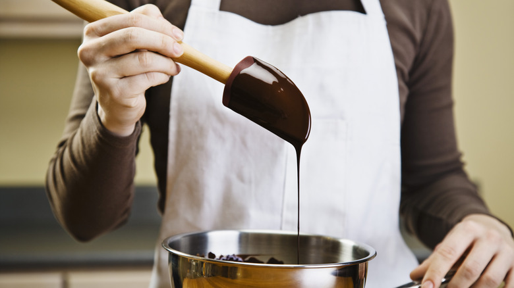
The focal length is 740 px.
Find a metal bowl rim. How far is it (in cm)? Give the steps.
Pixel: (271, 265)
Opposite edges: (162, 245), (375, 255)
Size in the image = √((375 - 162)² + (255 - 245)²) = 213 px
Actual size ≈ 20.0 cm
Distance from the camera = focal length · actual size / size in the image = 740 · 20.0 / 213 = 69.5 cm
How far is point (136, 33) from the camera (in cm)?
69.9
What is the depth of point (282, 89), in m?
0.730
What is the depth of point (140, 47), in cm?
70.6
